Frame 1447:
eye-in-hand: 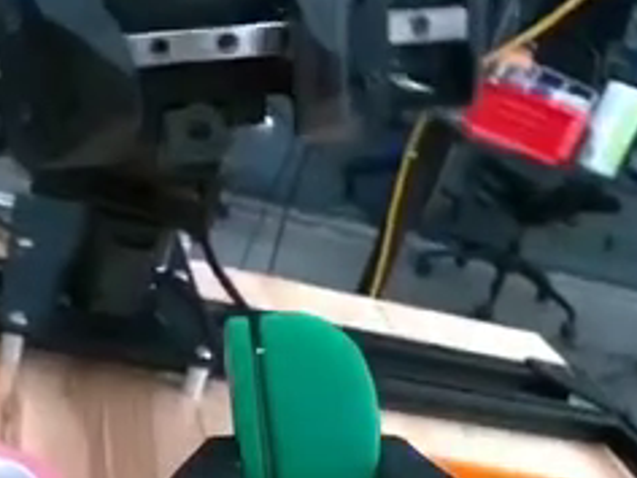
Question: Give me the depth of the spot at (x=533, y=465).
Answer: It's 22.0 inches away.

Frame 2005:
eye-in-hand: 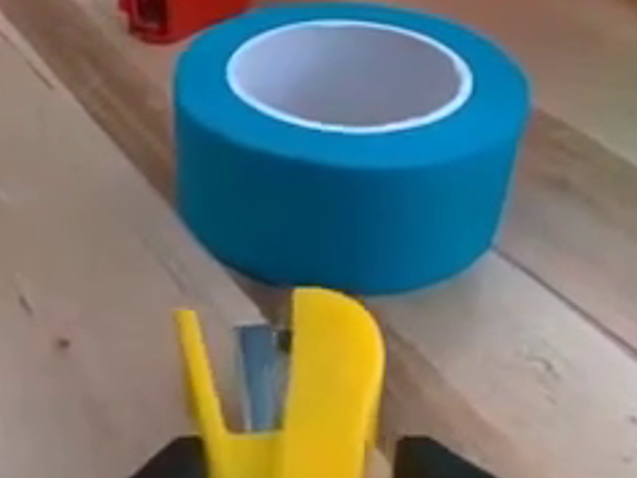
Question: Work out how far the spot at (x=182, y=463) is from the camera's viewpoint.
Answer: That's 3.7 inches.

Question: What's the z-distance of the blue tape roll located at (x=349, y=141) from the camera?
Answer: 4.9 inches, roughly.

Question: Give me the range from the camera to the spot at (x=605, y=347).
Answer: Its depth is about 4.9 inches.

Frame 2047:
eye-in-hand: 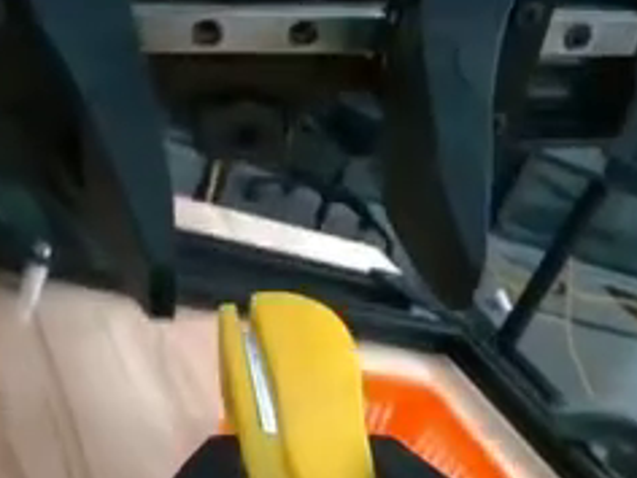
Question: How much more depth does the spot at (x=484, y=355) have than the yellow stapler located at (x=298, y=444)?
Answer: That's about 20.8 inches.

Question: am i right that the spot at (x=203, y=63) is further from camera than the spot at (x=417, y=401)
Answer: No.

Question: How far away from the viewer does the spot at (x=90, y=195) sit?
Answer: The depth is 5.5 inches.

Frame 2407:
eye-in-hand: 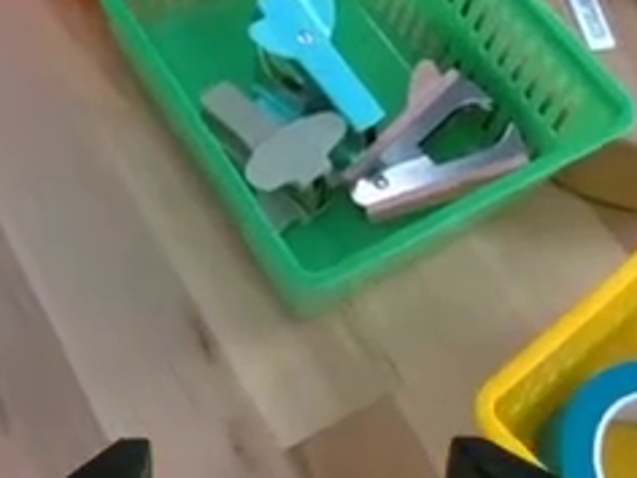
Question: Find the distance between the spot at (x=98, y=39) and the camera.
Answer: Maybe 12.8 inches.

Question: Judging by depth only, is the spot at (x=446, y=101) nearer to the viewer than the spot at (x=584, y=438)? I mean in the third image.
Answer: Yes.

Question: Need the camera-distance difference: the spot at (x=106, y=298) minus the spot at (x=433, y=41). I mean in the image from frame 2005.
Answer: Roughly -0.9 inches.

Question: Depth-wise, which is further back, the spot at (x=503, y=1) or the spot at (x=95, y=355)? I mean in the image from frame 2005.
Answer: My answer is the spot at (x=503, y=1).

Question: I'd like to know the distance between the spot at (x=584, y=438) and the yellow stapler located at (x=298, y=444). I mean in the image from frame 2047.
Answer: Close to 19.5 inches.

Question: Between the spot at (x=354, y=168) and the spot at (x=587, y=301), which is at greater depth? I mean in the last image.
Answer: the spot at (x=354, y=168)

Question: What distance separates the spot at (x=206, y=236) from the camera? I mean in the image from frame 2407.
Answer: The spot at (x=206, y=236) sits about 11.4 inches away.

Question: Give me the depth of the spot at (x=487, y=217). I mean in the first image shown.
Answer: Estimated at 146.9 inches.

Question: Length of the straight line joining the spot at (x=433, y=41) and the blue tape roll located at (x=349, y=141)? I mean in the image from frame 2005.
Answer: roughly 1.4 inches

